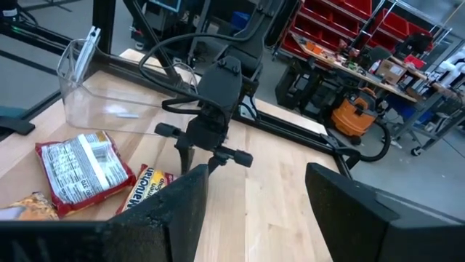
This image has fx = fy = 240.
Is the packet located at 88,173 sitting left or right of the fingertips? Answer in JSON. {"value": "left"}
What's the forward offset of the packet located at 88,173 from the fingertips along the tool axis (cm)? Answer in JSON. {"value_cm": 19.8}
